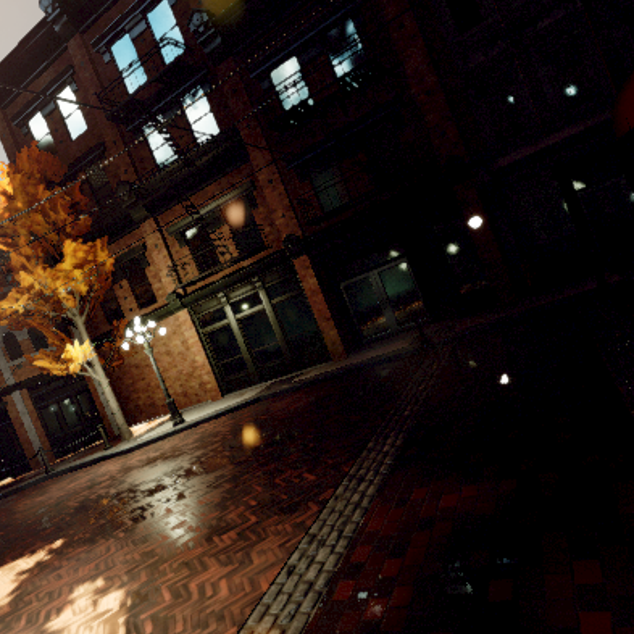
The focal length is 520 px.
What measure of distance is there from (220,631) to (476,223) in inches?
486

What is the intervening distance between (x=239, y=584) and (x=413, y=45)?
13.9m

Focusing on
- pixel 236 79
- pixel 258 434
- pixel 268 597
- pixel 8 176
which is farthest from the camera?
pixel 236 79

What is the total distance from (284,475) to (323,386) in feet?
20.8

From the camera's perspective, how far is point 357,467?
6.92 metres

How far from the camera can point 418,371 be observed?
11.4 meters

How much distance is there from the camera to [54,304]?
17.2 meters

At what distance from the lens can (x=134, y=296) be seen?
19334 millimetres

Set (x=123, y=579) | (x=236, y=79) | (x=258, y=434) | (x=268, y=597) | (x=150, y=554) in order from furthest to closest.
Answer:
(x=236, y=79) > (x=258, y=434) > (x=150, y=554) > (x=123, y=579) > (x=268, y=597)

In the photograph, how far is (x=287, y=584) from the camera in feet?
14.9

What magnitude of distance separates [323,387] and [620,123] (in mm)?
9005

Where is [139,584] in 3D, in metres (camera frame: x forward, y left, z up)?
(5.52, 2.03, -3.05)

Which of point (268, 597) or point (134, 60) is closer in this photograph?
point (268, 597)

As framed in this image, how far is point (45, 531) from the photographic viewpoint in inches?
369

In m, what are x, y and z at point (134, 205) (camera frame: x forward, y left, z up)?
(17.86, 6.55, 3.97)

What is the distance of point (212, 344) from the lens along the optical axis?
18.4m

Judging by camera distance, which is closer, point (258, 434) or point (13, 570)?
point (13, 570)

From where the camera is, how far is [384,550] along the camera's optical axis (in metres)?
4.59

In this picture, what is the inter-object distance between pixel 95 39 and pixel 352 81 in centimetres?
974

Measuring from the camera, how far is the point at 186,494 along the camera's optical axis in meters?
8.43

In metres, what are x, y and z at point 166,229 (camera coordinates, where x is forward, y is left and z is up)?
(17.96, 5.40, 3.10)

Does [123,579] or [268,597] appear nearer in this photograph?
[268,597]

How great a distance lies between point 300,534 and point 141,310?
51.1ft
